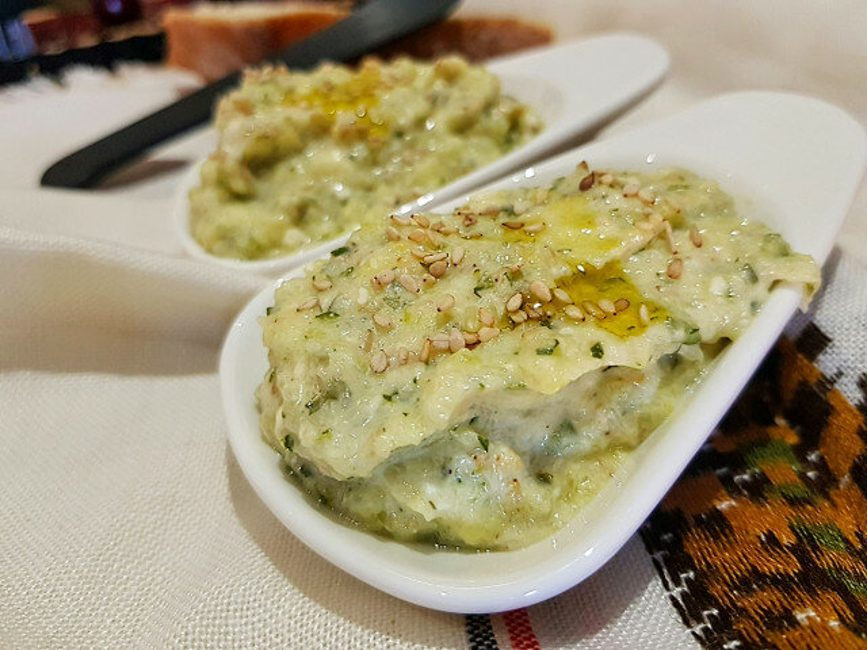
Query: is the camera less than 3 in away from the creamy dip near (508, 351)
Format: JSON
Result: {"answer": false}
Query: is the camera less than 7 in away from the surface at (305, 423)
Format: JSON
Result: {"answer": true}
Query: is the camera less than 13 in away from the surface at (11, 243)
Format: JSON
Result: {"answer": true}
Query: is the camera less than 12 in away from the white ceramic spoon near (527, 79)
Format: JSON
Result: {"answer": true}
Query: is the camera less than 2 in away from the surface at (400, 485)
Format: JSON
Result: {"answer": false}
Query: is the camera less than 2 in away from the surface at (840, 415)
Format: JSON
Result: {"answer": false}
